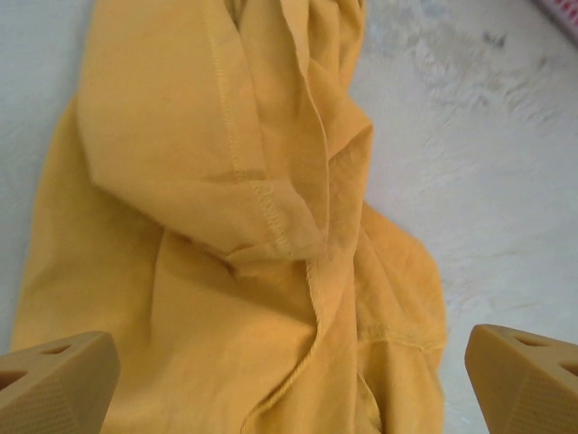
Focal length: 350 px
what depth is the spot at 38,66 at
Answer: 210 mm
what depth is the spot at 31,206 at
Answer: 194 mm
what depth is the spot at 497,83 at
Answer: 333 mm
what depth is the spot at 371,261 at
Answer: 207 mm
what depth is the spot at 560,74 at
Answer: 366 mm
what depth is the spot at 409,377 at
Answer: 191 mm
